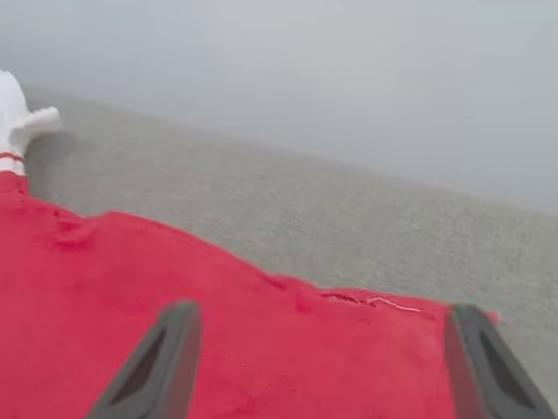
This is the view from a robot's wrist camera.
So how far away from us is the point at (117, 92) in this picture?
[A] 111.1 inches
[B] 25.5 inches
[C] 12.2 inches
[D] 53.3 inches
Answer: [B] 25.5 inches
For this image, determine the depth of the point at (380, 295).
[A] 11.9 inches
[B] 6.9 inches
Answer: [A] 11.9 inches
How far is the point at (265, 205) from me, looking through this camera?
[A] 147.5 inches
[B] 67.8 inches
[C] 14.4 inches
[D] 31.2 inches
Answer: [C] 14.4 inches
